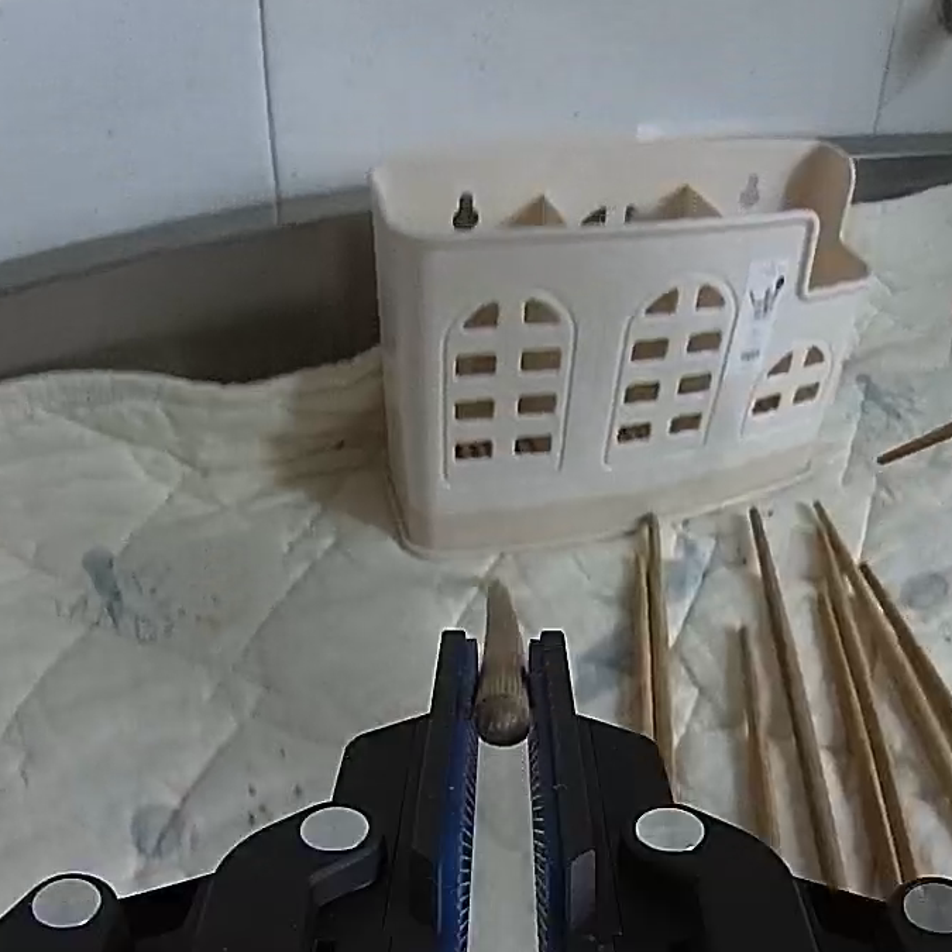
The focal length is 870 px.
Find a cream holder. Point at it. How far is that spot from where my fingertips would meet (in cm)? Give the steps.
Where the fingertips would meet: pixel (504, 665), depth ≈ 13.1 cm
Cream holder: pixel (614, 360), depth ≈ 29.9 cm
Forward = object depth - fingertip depth = 29.9 - 13.1 = 16.8 cm
Right of the fingertips ≈ 3.8 cm
Down from the fingertips ≈ -6.2 cm
Total distance = sqrt(forward^2 + right^2 + down^2) = sqrt(16.8^2 + 3.8^2 + (-6.2)^2) = 18.3 cm
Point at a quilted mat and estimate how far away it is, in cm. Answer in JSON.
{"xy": [7, 600], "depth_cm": 30.9}
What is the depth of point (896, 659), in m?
0.302
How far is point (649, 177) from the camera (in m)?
0.328
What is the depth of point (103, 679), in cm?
28.7
